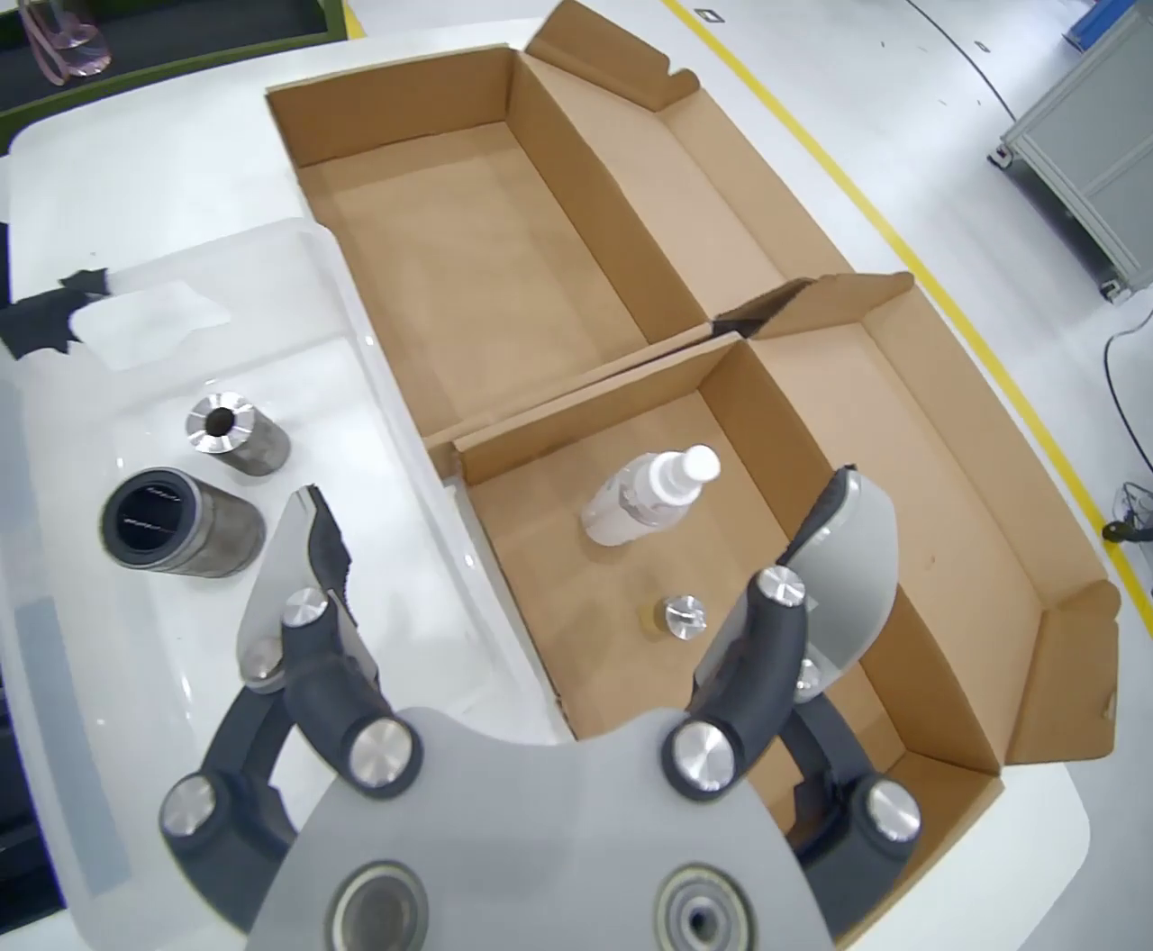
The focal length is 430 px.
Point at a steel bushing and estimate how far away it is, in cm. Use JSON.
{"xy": [236, 434], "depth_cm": 24.1}
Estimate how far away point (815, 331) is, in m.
0.340
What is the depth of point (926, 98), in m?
1.755
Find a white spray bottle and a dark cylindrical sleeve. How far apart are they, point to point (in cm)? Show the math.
White spray bottle: at (643, 498), depth ~ 20.5 cm
Dark cylindrical sleeve: at (182, 531), depth ~ 20.4 cm
Gap across the image ~ 22.5 cm
Depth gap = 20.5 - 20.4 = 0.1 cm
Straight-line distance = sqrt(gap across the image**2 + depth gap**2) = sqrt(22.5**2 + 0.1**2) = 22.5 cm
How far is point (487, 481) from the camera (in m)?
0.302
